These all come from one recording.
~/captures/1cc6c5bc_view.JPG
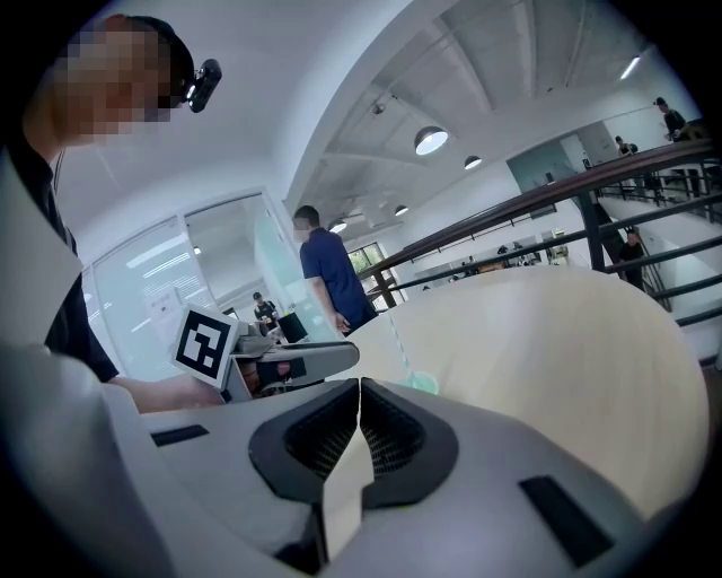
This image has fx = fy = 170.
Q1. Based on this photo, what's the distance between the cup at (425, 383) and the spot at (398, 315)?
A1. 522 mm

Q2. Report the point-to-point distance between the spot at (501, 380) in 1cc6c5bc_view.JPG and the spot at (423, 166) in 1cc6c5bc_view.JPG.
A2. 6650 mm

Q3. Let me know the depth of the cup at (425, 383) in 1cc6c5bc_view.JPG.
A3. 234 mm

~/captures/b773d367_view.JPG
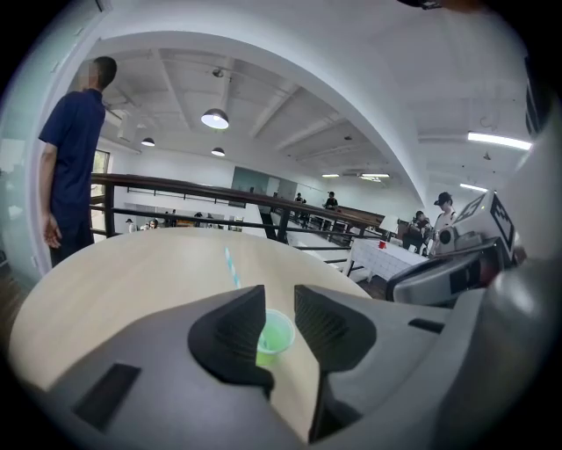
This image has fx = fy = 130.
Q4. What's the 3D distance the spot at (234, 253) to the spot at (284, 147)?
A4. 6296 mm

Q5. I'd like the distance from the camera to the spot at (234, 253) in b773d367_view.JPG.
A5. 514 mm

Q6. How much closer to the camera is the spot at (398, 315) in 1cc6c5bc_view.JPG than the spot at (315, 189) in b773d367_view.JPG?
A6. 6873 mm

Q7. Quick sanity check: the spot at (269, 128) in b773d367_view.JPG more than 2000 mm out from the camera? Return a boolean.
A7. true

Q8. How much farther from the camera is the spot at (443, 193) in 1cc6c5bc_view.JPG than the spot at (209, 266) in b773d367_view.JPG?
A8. 5076 mm

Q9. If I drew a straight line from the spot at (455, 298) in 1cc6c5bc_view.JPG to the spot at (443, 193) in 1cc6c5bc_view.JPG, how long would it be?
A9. 6626 mm

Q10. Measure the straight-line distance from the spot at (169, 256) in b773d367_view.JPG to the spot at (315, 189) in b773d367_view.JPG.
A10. 7953 mm

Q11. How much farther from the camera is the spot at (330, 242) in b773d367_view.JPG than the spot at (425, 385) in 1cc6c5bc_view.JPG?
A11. 3774 mm

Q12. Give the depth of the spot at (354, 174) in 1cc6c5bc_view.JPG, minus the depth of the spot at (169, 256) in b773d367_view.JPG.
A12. 3623 mm

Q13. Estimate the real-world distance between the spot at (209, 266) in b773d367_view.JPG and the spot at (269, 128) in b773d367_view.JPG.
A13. 5745 mm

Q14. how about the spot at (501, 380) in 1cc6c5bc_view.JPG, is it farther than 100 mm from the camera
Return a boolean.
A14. true

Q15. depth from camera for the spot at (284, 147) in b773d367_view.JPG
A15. 5635 mm

